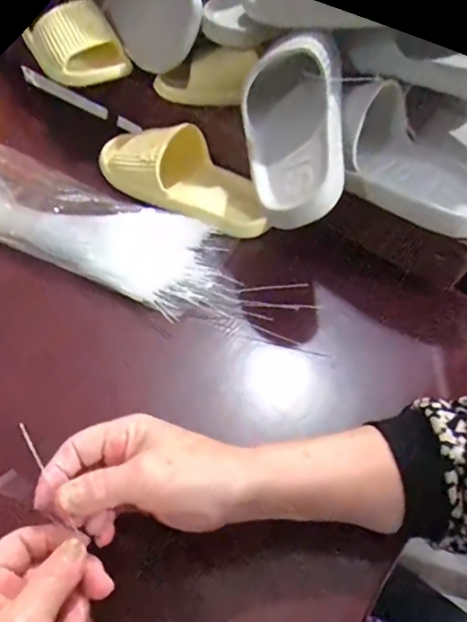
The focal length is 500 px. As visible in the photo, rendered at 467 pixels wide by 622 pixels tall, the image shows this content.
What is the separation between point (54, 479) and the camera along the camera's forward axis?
305 millimetres

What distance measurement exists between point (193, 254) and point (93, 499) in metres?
0.31

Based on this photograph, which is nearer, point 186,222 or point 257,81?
point 257,81

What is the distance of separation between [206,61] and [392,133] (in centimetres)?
25.5

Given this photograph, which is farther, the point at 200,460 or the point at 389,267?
the point at 389,267

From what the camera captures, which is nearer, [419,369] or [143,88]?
[419,369]

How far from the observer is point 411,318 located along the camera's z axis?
0.63 meters

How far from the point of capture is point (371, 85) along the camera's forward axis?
18.94 inches

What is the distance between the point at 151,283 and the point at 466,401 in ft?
1.01

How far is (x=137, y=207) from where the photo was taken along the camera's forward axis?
55.7cm

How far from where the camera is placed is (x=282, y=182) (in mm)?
488

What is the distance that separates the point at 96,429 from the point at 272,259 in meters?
0.34

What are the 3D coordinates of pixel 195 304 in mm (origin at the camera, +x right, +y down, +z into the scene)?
(-37, -7, 497)

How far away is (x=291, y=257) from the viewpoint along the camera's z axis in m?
0.59

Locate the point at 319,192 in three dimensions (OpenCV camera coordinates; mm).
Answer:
(82, -113, 475)

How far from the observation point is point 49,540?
300mm

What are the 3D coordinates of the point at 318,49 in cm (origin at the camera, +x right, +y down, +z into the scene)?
(8.3, -25.3, 48.6)

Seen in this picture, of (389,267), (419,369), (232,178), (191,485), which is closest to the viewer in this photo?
(191,485)

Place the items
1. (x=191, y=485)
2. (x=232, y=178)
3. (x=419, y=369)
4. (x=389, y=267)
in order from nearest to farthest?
(x=191, y=485), (x=419, y=369), (x=389, y=267), (x=232, y=178)

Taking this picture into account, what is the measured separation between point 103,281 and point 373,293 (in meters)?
0.32

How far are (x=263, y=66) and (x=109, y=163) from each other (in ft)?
0.77

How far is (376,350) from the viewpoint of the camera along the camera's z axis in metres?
0.49

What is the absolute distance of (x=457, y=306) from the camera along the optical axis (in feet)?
1.86
